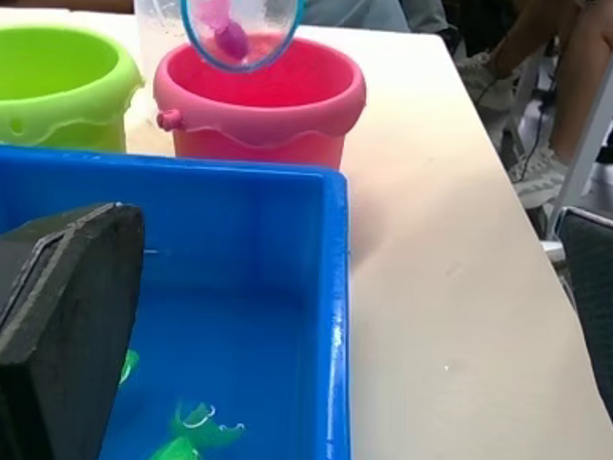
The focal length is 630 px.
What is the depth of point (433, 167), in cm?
44.2
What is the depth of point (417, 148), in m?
0.460
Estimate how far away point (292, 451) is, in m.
0.230
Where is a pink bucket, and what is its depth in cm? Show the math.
Location: (292, 110)
Opposite edges: (153, 91), (362, 106)
Apparent size = sqrt((362 - 153)**2 + (106 - 91)**2) = 210 px
True size ~ 10.5 cm
Depth = focal length * true size / apparent size = 630 * 10.5 / 210 = 31.5 cm
